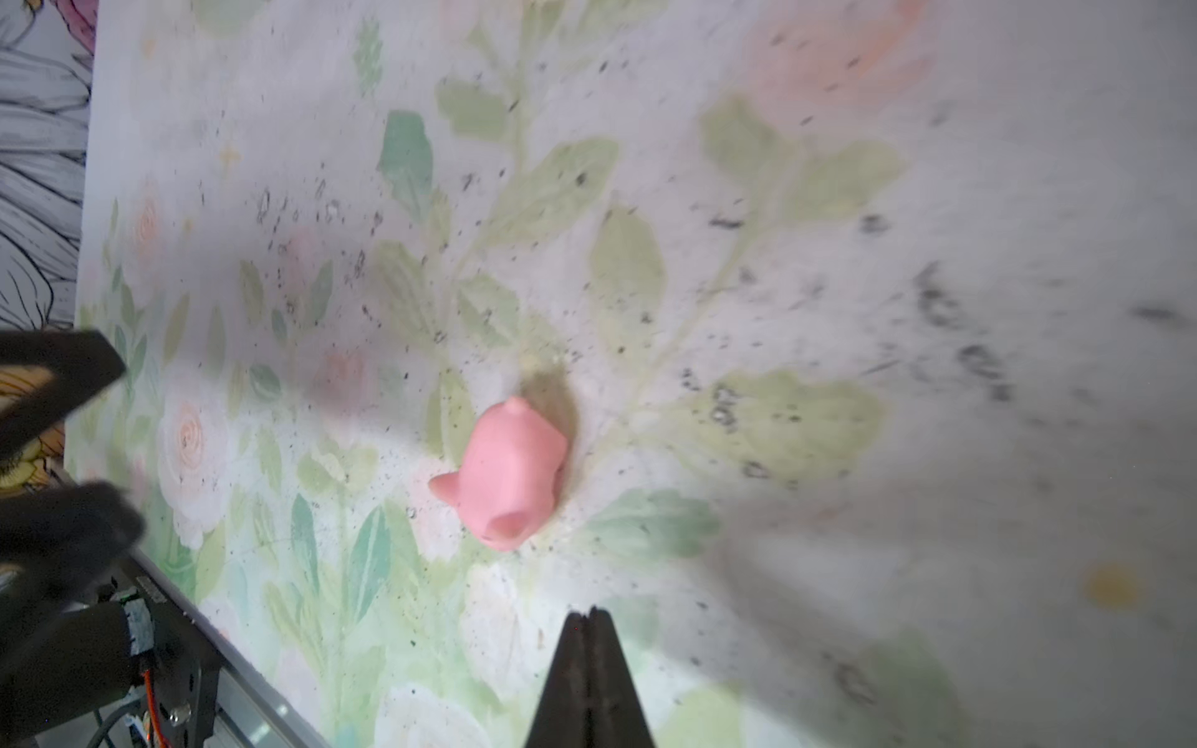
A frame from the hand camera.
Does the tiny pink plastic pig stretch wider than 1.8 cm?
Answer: Yes
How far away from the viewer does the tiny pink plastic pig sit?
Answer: 12.5 cm
